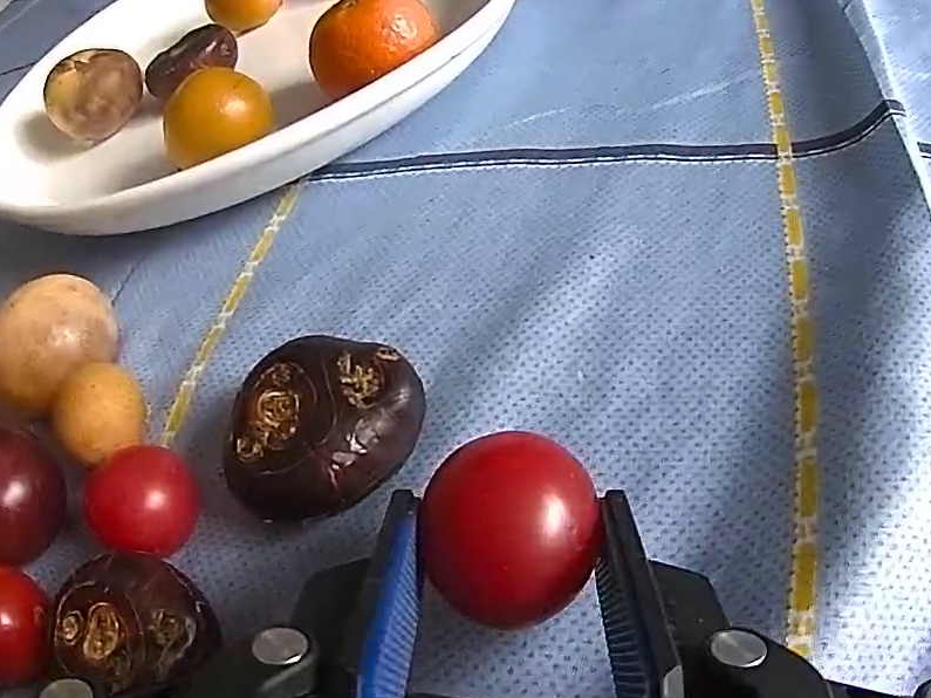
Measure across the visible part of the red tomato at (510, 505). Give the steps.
Actual span ≈ 3.3 cm
Edges: (510, 431), (510, 628)
Apparent span = 628 - 431 = 197 px
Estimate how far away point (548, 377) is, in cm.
16.8
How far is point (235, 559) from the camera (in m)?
0.150
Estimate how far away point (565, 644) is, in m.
0.127
